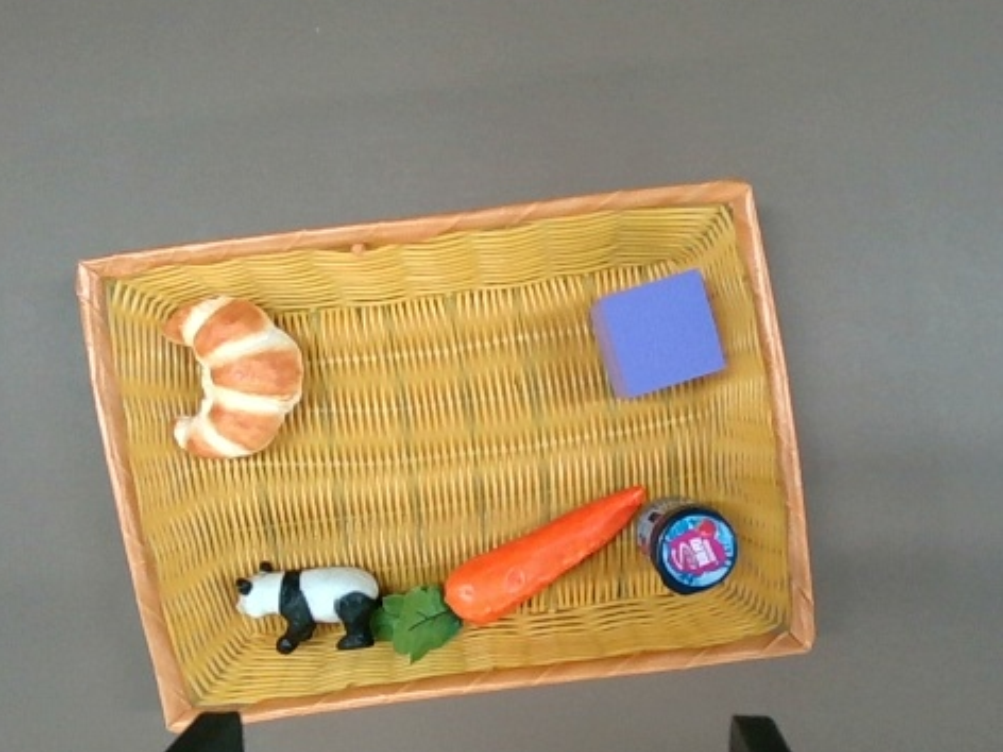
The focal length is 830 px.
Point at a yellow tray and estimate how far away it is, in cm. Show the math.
Pixel: (413, 230)
Edge pixels: (115, 497), (794, 412)
Size in pixels = sqrt((794 - 115)^2 + (497 - 412)^2) = 684 px
Physical size ≈ 39.9 cm
Distance = focal length * physical size / size in pixels = 830 * 39.9 / 684 = 48.4 cm
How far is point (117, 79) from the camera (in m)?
0.524
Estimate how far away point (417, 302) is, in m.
0.536
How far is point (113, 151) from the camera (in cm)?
52.7
